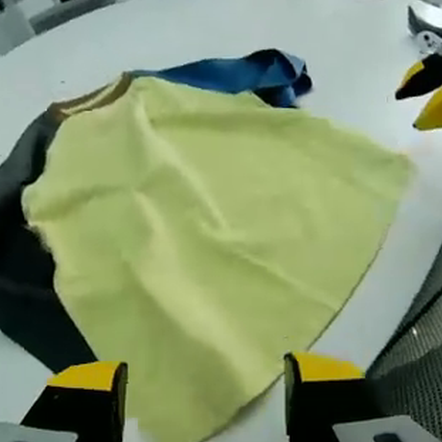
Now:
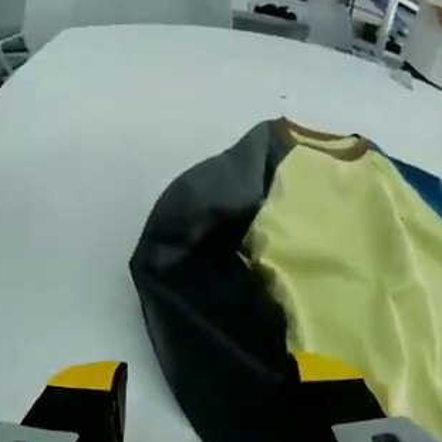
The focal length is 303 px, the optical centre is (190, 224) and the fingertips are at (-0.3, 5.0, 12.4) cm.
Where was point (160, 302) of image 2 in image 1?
out of view
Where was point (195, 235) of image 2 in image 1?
out of view
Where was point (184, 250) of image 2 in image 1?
out of view
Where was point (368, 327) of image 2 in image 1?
[127, 224]
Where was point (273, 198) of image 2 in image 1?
[43, 173]
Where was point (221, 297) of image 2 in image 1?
[21, 261]
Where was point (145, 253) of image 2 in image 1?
out of view
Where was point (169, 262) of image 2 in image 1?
out of view
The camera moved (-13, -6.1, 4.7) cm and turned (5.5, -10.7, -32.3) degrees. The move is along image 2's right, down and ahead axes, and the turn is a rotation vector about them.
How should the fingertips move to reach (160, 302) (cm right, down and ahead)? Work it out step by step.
Match in image 1: out of view, so can't triangulate
Depth by eye: about 17.1 cm
Right of the camera = (x - centre x) * depth / focal length = (160 - 190) * 17.1 / 303 = -1.7 cm
Down from the camera = (y - centre y) * depth / focal length = (302 - 224) * 17.1 / 303 = 4.4 cm
From the fingertips = (right, down, depth) - fingertips = (-1.7, 4.4, 17.1) - (-0.3, 5.0, 12.4) = (-1.4, -0.6, 4.7) cm
If I closed now, would that point be between the fingertips? no
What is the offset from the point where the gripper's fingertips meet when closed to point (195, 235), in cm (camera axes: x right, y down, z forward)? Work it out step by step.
Match in image 1: out of view, so can't triangulate
Depth by eye: about 20.7 cm
Right of the camera = (x - centre x) * depth / focal length = (195 - 190) * 20.7 / 303 = 0.3 cm
Down from the camera = (y - centre y) * depth / focal length = (235 - 224) * 20.7 / 303 = 0.8 cm
From the fingertips = (right, down, depth) - fingertips = (0.3, 0.8, 20.7) - (-0.3, 5.0, 12.4) = (0.6, -4.2, 8.3) cm
If I closed now, would that point be between the fingertips? no
